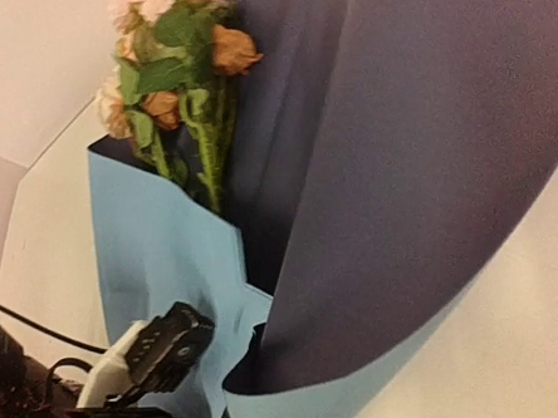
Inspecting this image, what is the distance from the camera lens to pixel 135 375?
22.7 centimetres

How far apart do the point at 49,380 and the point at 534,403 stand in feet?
0.941

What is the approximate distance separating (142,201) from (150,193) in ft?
0.047

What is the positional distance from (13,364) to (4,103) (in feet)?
2.050

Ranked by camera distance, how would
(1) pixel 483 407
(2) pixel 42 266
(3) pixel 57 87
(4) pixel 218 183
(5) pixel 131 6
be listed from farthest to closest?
(3) pixel 57 87 > (2) pixel 42 266 > (5) pixel 131 6 > (4) pixel 218 183 > (1) pixel 483 407

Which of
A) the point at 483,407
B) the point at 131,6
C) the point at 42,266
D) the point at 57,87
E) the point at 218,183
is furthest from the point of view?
the point at 57,87

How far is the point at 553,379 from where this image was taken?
0.470 ft

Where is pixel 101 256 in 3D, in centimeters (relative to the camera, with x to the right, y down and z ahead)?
(-16.7, 4.6, 38.3)

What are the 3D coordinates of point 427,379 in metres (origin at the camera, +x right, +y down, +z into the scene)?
(0.069, 0.078, 0.180)

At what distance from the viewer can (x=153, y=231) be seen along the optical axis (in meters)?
0.327

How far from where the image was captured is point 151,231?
0.331 metres

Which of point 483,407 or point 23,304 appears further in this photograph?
point 23,304

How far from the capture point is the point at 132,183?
0.352 metres

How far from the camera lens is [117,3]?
0.379 metres

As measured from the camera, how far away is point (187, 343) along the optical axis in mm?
237

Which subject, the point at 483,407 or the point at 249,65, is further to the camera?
the point at 249,65

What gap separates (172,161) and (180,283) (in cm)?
12.2

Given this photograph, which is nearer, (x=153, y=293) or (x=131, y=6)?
(x=153, y=293)

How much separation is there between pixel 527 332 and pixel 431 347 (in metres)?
0.045

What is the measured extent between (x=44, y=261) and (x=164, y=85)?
372 millimetres

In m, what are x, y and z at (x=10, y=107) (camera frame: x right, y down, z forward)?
(-0.498, -0.189, 0.684)

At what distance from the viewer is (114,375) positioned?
231 millimetres

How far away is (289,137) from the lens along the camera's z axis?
0.951 ft
